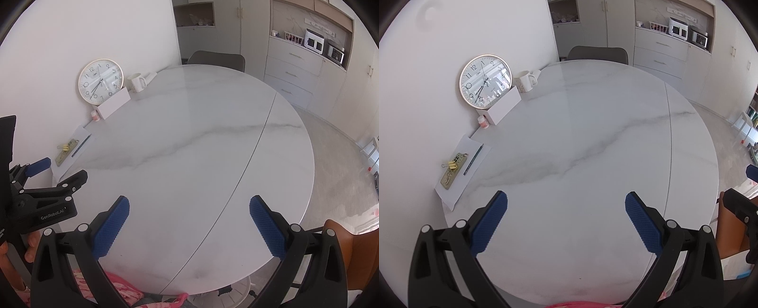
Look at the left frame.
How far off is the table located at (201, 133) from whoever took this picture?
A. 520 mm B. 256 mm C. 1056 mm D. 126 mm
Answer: A. 520 mm
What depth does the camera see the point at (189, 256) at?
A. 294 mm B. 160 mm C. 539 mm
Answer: A. 294 mm
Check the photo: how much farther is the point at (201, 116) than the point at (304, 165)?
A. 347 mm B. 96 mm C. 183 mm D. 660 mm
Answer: C. 183 mm
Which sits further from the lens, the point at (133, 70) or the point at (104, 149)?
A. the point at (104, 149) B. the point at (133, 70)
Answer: B. the point at (133, 70)
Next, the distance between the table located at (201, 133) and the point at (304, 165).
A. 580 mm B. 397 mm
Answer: B. 397 mm
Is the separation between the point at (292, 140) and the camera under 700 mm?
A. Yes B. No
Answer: A. Yes
